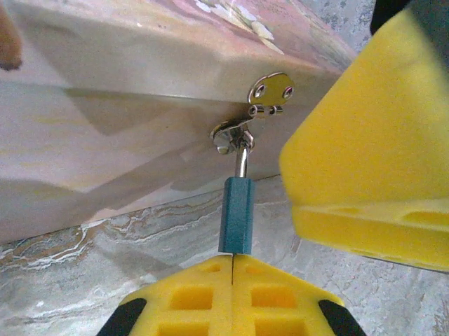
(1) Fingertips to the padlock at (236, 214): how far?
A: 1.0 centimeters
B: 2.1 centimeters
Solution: B
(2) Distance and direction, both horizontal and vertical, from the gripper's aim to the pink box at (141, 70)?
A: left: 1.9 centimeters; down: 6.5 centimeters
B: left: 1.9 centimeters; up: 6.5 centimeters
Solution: B
